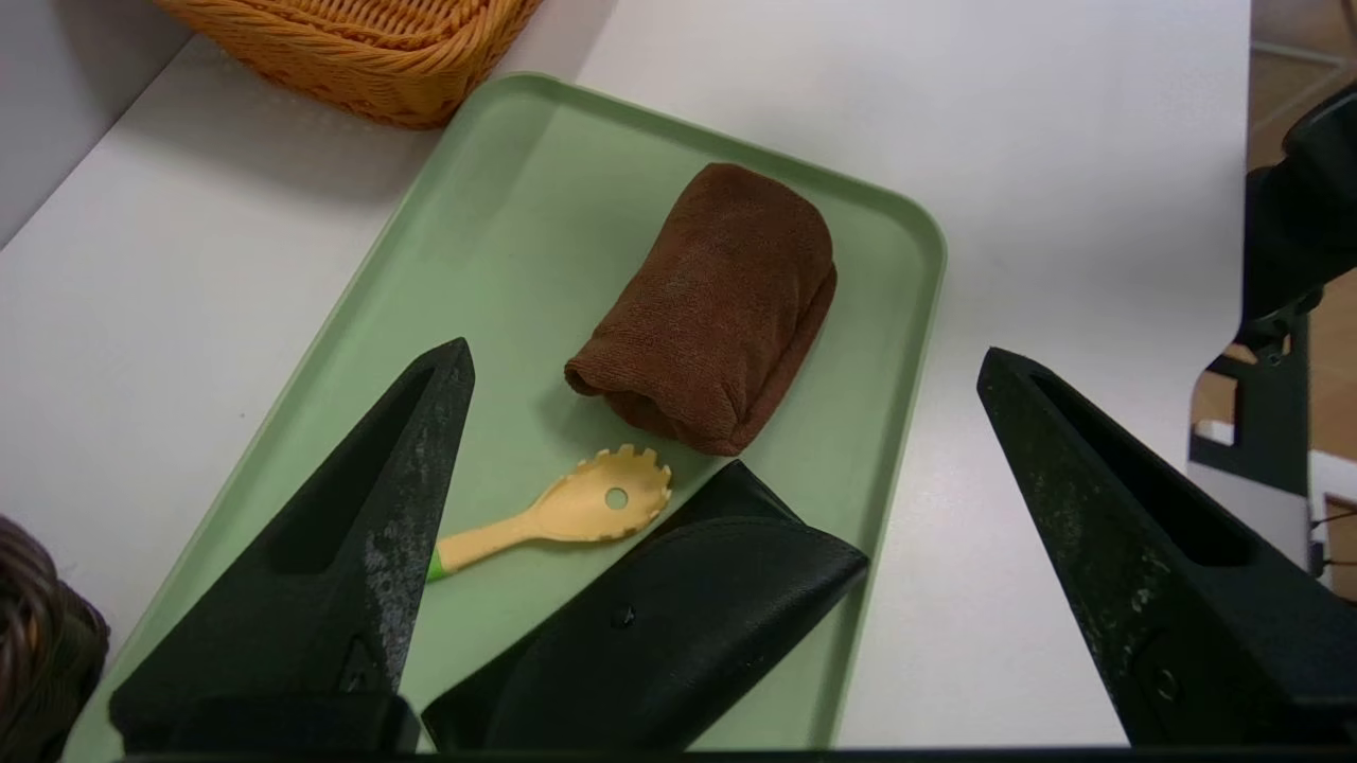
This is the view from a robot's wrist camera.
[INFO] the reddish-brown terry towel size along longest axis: 124 mm.
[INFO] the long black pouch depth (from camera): 246 mm.
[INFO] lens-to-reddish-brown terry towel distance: 264 mm.
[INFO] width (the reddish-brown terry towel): 83 mm.
